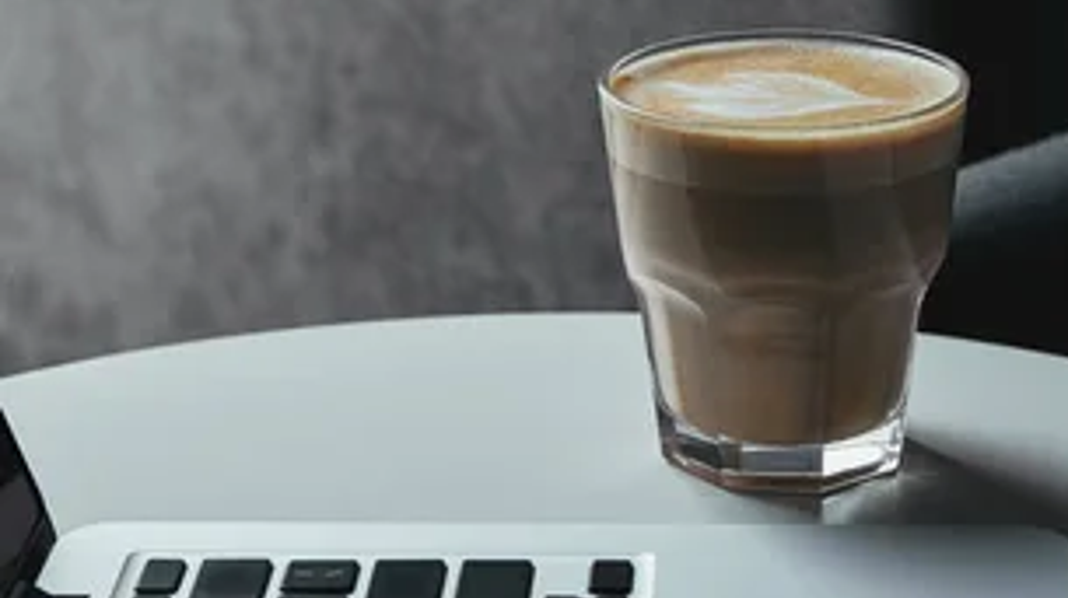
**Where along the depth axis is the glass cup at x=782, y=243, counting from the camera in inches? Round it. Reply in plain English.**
The glass cup at x=782, y=243 lies at roughly 33 inches from the camera.

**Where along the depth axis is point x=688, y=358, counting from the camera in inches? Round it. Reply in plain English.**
Point x=688, y=358 lies at roughly 34 inches from the camera.

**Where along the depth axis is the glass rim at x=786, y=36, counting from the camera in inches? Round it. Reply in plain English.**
The glass rim at x=786, y=36 lies at roughly 36 inches from the camera.

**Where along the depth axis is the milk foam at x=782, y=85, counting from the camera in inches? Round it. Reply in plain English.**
The milk foam at x=782, y=85 lies at roughly 34 inches from the camera.

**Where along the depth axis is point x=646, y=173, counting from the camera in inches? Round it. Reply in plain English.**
Point x=646, y=173 lies at roughly 33 inches from the camera.

